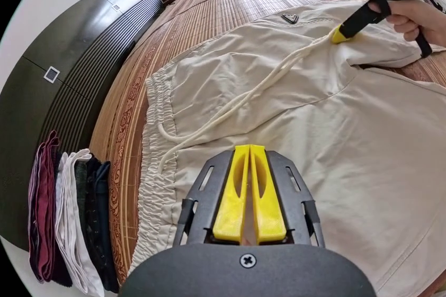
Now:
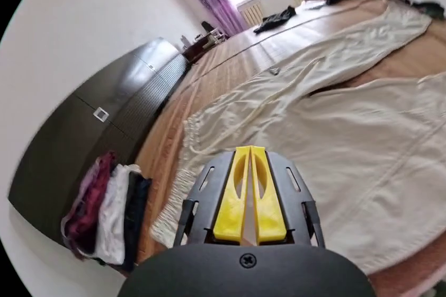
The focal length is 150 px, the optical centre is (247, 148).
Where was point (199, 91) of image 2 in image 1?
[174, 31]
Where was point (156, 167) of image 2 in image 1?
[114, 142]
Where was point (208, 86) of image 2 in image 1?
[187, 25]
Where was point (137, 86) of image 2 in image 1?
[98, 31]
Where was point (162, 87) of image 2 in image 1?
[127, 30]
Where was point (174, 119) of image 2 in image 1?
[138, 69]
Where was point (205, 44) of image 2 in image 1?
out of view
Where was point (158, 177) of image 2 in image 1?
[117, 163]
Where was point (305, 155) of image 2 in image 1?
[375, 180]
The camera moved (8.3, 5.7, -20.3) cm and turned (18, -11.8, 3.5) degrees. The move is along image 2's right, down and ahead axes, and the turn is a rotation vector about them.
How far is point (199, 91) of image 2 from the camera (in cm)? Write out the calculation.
In image 1: (174, 31)
Lens distortion: too large to triangulate
Depth ≈ 98.0 cm
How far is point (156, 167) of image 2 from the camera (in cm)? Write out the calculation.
In image 1: (114, 142)
Lens distortion: too large to triangulate
Depth ≈ 67.7 cm
